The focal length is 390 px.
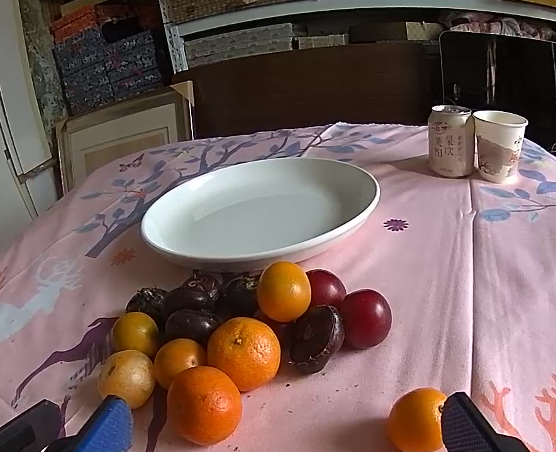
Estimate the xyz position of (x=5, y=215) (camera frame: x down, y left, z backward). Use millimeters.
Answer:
(-86, 1078, -1272)

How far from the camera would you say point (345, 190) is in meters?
0.450

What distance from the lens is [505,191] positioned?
0.418 m

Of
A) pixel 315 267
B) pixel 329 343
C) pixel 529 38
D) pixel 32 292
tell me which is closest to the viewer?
pixel 329 343

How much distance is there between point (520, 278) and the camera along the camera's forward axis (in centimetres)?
27.8

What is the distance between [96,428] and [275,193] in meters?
0.416

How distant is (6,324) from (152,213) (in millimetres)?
212

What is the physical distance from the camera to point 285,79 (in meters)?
1.276

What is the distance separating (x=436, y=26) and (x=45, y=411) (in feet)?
4.901

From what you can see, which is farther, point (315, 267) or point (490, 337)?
point (315, 267)

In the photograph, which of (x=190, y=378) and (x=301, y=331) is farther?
(x=301, y=331)

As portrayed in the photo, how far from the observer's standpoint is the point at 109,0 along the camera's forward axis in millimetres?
1394

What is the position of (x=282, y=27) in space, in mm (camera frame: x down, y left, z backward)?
(-713, -12, -1254)

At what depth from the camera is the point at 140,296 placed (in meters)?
0.299

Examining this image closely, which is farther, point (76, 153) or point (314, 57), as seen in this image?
point (76, 153)

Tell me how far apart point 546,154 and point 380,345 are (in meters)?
0.493

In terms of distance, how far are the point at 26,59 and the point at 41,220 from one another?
121.8 centimetres

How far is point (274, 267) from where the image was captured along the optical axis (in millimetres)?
252

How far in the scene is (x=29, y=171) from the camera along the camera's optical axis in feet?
4.564

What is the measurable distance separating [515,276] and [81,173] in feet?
5.234

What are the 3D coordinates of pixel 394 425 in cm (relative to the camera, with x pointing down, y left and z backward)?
(9.9, -5.9, -17.1)

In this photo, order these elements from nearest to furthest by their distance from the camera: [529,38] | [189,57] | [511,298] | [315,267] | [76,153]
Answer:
1. [511,298]
2. [315,267]
3. [529,38]
4. [189,57]
5. [76,153]

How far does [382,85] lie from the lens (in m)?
1.201
